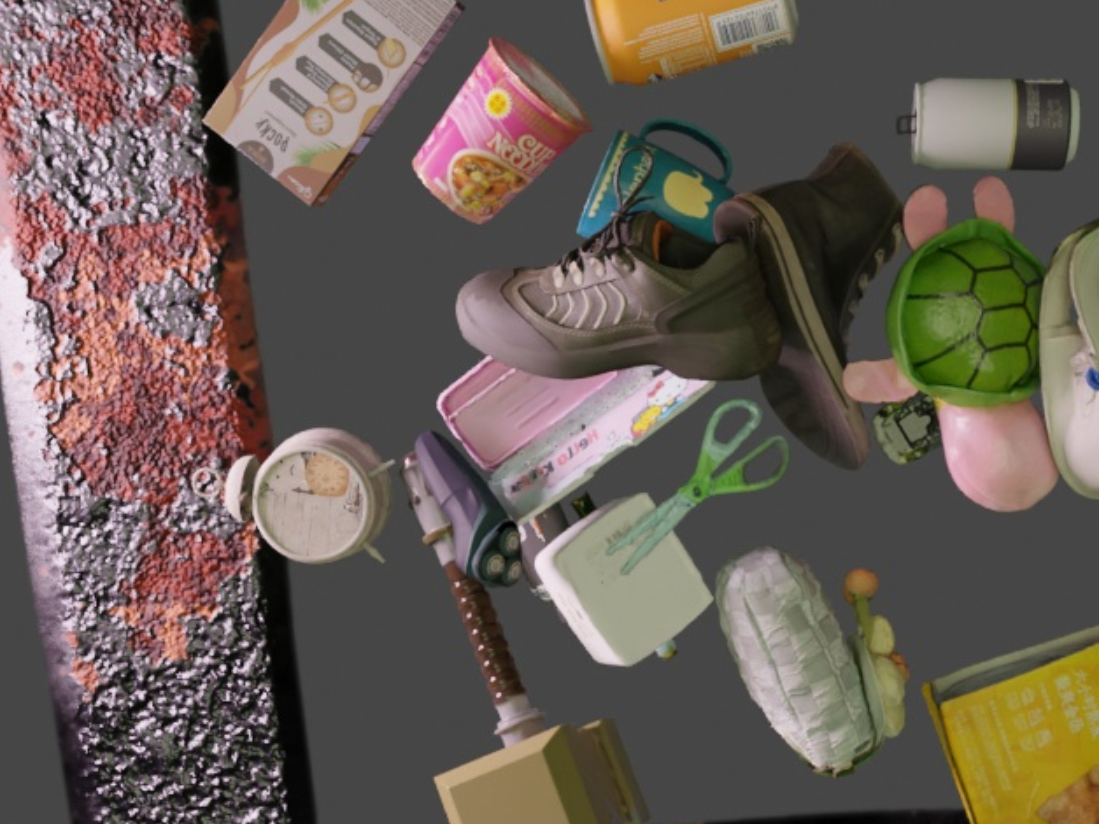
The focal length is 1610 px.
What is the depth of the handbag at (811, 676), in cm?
121.3
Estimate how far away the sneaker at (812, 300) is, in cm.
118.1
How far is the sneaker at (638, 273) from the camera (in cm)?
110.6
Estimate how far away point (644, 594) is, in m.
1.188
